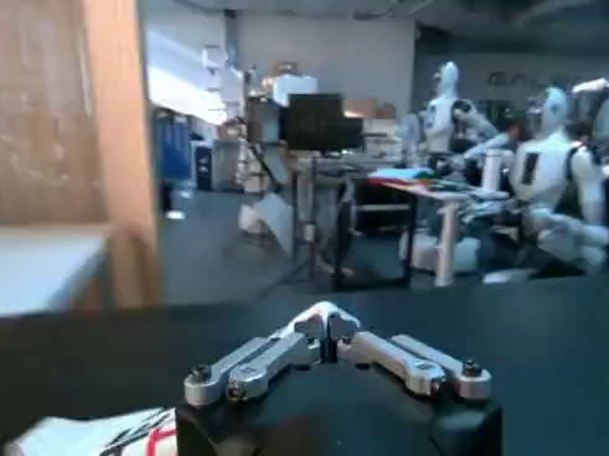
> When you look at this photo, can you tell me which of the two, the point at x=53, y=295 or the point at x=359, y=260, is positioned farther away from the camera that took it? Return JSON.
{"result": "point at x=359, y=260"}
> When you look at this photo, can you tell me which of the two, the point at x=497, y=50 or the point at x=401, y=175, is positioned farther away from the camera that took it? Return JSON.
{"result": "point at x=497, y=50"}
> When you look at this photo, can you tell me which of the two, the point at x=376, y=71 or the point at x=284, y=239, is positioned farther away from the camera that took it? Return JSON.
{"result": "point at x=376, y=71"}
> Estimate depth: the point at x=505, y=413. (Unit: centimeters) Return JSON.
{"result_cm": 41}
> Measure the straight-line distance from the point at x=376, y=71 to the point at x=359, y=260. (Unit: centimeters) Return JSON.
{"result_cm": 378}
